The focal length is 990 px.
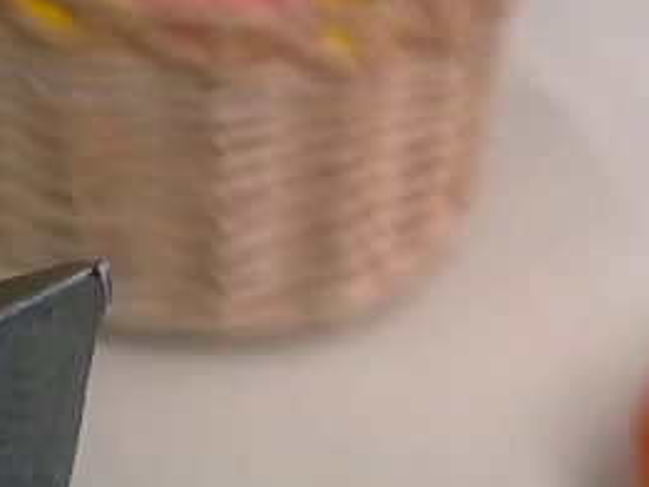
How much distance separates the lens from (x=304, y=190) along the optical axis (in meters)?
0.256

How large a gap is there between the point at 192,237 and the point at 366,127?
0.054 metres

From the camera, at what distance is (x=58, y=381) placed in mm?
89

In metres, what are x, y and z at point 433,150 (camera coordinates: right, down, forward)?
(0.031, -0.026, 0.276)

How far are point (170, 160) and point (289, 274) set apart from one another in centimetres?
4.9

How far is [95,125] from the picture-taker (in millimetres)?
241

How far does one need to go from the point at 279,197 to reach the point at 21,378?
17.8cm

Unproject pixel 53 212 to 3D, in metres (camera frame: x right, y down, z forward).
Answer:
(-0.071, -0.008, 0.260)

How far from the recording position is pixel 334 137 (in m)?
0.250

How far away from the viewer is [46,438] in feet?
0.281

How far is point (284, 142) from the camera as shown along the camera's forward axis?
246mm

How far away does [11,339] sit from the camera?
0.078 metres

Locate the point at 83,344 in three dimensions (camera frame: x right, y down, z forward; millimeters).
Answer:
(-23, 10, 96)

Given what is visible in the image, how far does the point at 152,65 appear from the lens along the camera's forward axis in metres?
0.231

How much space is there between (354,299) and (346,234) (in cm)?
2.4

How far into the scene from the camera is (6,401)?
0.251 feet
